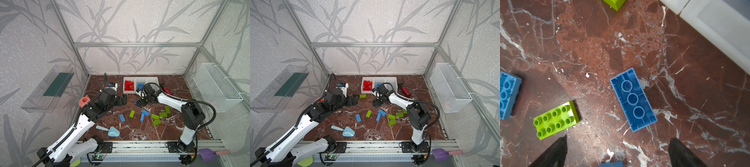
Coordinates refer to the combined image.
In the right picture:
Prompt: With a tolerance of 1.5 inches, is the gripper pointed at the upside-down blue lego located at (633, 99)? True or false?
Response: true

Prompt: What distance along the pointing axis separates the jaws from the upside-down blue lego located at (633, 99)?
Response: 54 millimetres

